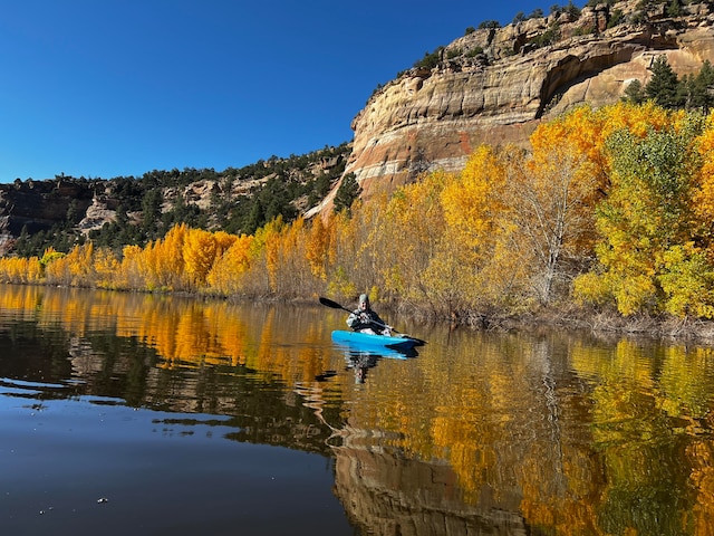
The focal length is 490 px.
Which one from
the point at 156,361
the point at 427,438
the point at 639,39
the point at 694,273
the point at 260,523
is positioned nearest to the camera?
the point at 260,523

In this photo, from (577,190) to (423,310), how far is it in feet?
32.4

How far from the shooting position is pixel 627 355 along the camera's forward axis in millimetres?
14188

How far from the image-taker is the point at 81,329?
55.6ft

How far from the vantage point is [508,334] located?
68.3ft

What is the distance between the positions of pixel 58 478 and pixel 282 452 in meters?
1.97

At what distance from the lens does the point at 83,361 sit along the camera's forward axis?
10297mm

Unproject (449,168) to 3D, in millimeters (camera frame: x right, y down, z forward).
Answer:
(11455, -12427, 61594)

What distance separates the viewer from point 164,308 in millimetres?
33281

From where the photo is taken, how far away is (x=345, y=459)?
16.0ft

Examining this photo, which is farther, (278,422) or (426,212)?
(426,212)

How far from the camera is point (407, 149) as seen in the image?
65.2 m

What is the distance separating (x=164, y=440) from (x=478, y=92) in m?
66.4

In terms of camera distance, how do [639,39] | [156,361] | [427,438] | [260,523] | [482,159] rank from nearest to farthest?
1. [260,523]
2. [427,438]
3. [156,361]
4. [482,159]
5. [639,39]

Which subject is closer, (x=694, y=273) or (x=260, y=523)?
(x=260, y=523)

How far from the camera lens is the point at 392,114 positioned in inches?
2768

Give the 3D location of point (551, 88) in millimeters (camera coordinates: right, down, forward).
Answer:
(24364, -22409, 61938)

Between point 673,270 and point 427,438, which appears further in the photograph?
point 673,270

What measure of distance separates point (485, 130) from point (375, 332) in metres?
53.7

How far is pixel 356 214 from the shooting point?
44.8 meters

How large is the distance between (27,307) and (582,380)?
99.0 ft

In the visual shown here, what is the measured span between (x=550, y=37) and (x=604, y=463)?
252 ft

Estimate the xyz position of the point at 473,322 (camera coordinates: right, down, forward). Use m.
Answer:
(5.47, 2.54, 23.20)
